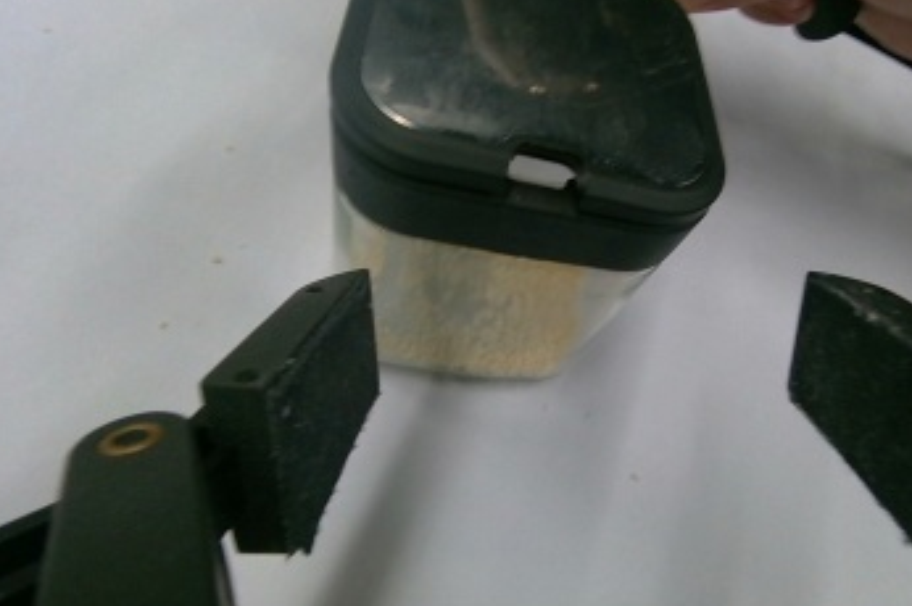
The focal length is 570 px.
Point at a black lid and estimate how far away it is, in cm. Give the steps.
Location: (494, 69)
Edge pixels: (336, 119), (712, 119)
Size in pixels = 712 - 336 = 376 px
Physical size ≈ 7.4 cm
Distance from the camera = focal length · physical size / size in pixels = 570 · 7.4 / 376 = 11.2 cm
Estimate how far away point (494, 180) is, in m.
0.10
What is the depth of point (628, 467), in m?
0.17
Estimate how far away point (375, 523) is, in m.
0.14
